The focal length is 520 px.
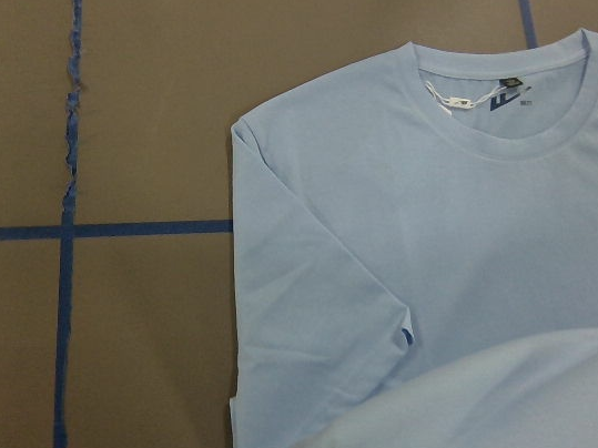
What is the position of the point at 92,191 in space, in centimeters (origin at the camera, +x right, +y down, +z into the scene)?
(-16.2, -2.6, 39.9)

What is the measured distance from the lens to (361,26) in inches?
17.94

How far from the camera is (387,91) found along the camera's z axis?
0.444m

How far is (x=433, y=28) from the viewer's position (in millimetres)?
463

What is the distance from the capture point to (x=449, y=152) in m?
0.438

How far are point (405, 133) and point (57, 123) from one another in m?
0.286

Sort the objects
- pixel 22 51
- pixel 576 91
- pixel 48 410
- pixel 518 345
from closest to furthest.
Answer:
1. pixel 518 345
2. pixel 48 410
3. pixel 22 51
4. pixel 576 91

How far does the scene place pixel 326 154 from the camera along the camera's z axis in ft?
1.399

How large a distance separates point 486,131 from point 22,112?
38.4 centimetres

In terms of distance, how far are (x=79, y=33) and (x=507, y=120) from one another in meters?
0.371

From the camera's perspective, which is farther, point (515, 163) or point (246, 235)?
point (515, 163)

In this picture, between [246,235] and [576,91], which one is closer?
[246,235]

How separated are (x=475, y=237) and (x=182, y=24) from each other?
0.303 metres

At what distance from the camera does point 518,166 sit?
0.442 meters

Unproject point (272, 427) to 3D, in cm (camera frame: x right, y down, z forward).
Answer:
(-1.9, 14.7, 37.2)

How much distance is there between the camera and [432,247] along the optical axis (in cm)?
41.7

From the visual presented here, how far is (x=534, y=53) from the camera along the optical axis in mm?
467

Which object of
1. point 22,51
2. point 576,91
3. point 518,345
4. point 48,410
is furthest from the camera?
point 576,91

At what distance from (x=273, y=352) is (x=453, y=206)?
0.186m

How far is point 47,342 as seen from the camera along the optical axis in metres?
0.372

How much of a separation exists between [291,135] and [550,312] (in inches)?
9.86

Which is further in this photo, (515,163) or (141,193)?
(515,163)

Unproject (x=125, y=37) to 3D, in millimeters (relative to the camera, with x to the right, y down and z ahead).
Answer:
(-146, -158, 429)
